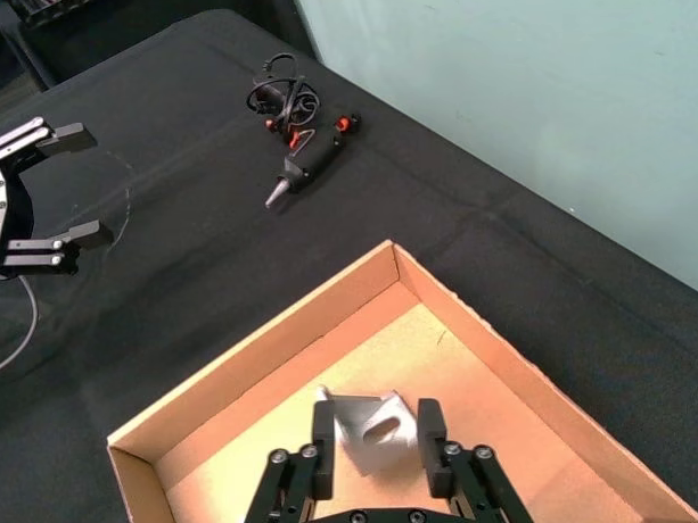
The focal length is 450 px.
How far does the camera sit from the angle iron at (367, 432)? I need it in m.
0.241 m
When you look at this picture and think about how far things are from the camera, which would you say is nearer, the spot at (413, 254) or the spot at (87, 272)?
The spot at (413, 254)
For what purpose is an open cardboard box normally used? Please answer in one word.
Storage
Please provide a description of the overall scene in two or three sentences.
An open cardboard box rests on a black surface, and a black gripper holds or hovers near a bent, silver metal piece with an oval hole inside it. Beyond the box lies a dark handheld tool with a pointed metallic tip, orange accents and a coiled black cable. Part of another robotic gripper is visible at the left, and a pale blue-green surface occupies the upper right.
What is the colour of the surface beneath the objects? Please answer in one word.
Black
If you measured straight from the angle iron at (367, 432) to the spot at (671, 455) with a ruler, what would you get? I need it in m.
0.149 m
